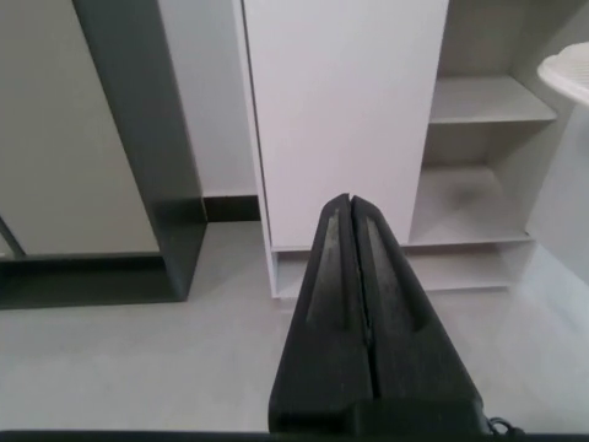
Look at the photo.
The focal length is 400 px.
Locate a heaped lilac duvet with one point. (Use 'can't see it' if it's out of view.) can't see it
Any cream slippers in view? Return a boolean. False
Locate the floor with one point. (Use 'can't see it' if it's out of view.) (111, 356)
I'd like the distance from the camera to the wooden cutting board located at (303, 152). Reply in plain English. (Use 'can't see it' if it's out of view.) can't see it
